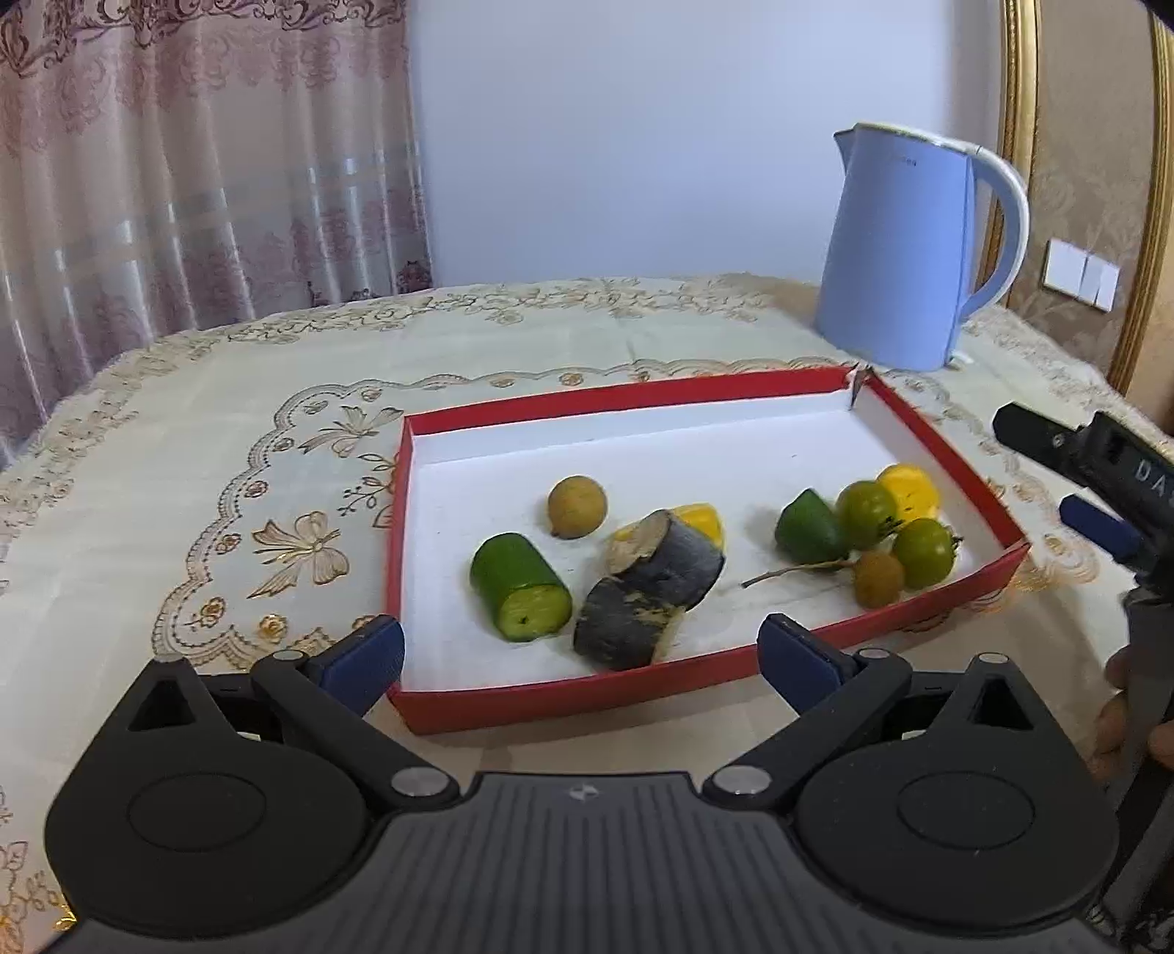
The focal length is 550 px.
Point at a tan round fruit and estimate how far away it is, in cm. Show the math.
Position in the image: (577, 505)
Endpoints: (571, 475), (581, 538)
Span in the image = √((581 − 571)² + (538 − 475)²) = 64 px
True span ≈ 3.1 cm
Depth = focal length × true span ÷ span in the image = 550 × 3.1 ÷ 64 = 26.6 cm
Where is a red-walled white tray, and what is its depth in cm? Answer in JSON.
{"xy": [514, 701], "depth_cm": 18.3}
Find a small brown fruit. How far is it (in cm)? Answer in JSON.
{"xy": [877, 579], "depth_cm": 22.6}
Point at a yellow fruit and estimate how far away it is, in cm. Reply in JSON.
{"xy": [908, 491], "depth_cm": 27.1}
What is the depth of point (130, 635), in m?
0.214
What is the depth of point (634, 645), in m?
0.198
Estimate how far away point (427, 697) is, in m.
0.174
